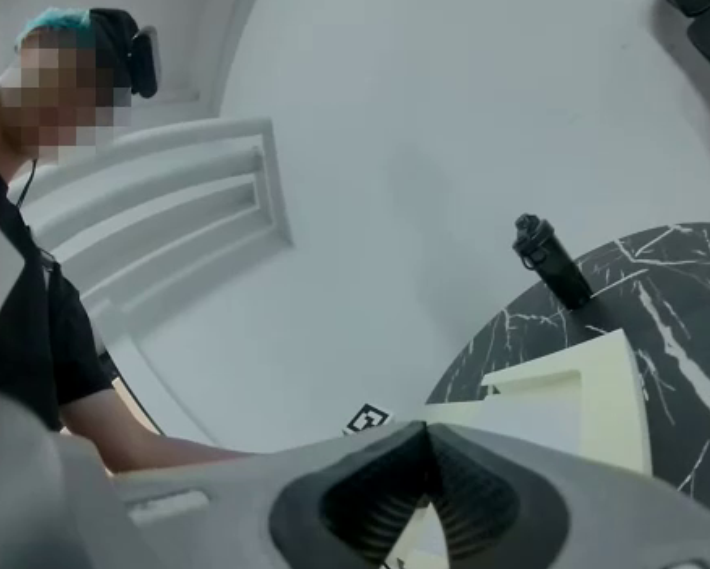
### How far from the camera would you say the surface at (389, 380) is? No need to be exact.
~1.3m

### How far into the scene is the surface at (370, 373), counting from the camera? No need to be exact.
~1.3m

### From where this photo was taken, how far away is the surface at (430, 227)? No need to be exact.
~0.9m

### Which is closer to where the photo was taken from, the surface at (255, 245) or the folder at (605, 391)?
The folder at (605, 391)

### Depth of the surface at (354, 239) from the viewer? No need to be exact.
~1.2m

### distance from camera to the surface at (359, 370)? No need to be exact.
~1.3m

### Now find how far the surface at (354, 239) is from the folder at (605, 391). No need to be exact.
~1.1m

